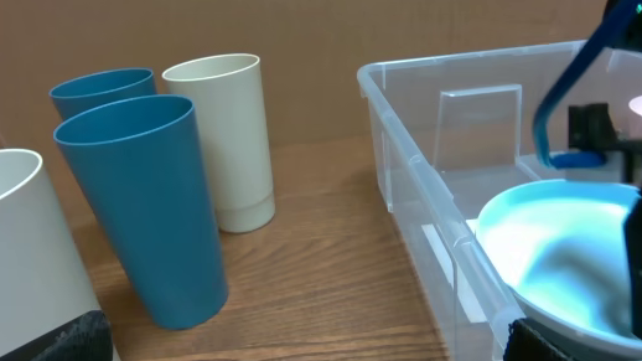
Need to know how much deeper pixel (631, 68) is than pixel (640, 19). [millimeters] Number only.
199

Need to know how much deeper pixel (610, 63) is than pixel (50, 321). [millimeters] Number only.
214

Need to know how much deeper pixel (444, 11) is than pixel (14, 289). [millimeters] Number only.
360

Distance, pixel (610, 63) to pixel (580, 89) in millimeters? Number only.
35

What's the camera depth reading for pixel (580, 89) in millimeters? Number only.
440

